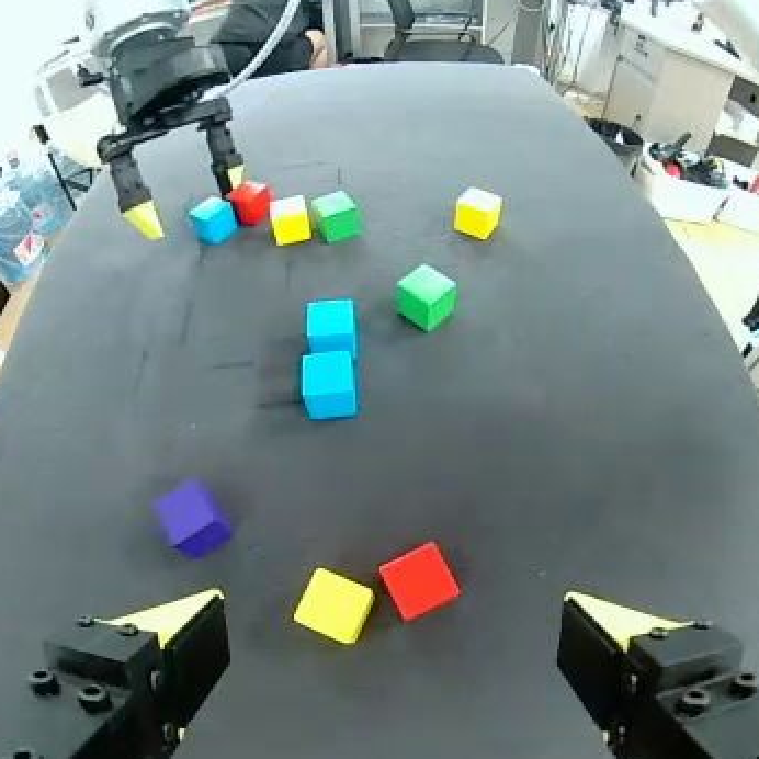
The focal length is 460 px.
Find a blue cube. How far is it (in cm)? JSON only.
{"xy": [330, 371], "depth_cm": 27.5}
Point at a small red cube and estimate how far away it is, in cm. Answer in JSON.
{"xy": [422, 584], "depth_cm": 21.7}
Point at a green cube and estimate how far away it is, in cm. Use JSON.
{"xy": [426, 295], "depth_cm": 30.1}
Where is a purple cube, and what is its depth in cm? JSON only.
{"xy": [191, 520], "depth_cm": 23.3}
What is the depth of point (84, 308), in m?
0.353
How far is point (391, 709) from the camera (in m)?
0.213
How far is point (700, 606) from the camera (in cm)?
22.6
